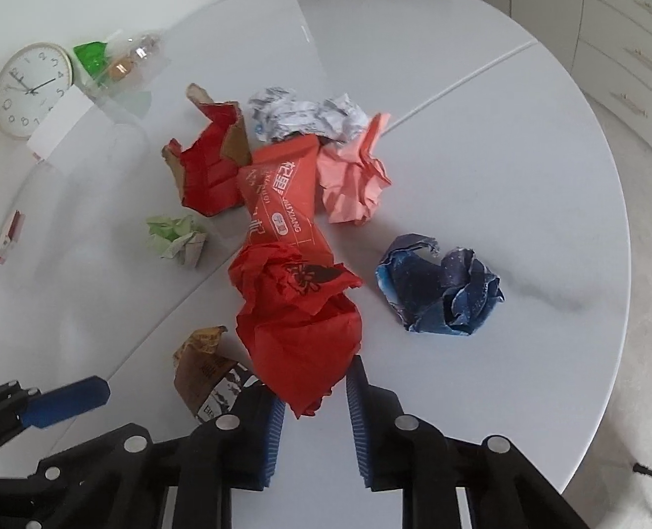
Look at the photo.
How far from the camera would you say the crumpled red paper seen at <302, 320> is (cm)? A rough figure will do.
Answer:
About 10 cm from the camera.
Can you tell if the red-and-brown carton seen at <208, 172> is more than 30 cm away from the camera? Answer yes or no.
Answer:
No.
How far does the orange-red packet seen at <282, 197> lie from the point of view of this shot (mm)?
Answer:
143 mm from the camera.
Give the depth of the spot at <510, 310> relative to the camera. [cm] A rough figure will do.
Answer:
Depth: 13 cm.
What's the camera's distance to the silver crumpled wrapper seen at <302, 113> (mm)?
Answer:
It's about 154 mm away.
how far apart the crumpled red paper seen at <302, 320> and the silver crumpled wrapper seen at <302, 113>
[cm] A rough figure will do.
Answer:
They're about 12 cm apart.
